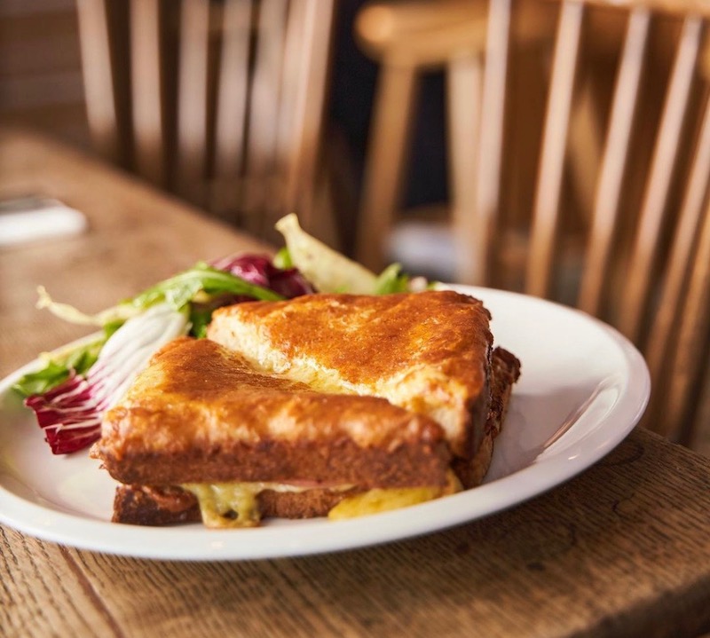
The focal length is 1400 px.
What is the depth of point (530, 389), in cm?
49.5
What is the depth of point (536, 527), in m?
0.421
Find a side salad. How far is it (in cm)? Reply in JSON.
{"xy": [173, 317], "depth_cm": 54.5}
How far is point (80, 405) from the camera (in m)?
0.522
